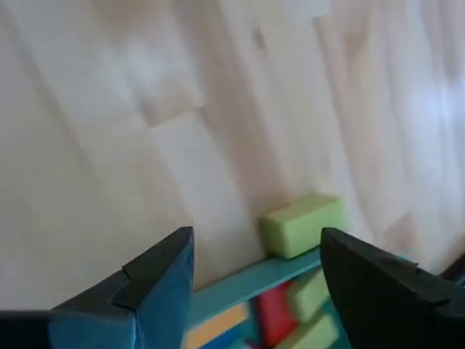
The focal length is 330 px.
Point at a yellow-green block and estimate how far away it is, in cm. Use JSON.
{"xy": [292, 225], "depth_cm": 24.7}
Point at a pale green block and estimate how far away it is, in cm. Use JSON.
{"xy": [312, 337], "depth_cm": 27.5}
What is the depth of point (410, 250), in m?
0.366
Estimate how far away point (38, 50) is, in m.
0.182
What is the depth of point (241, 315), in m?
0.256
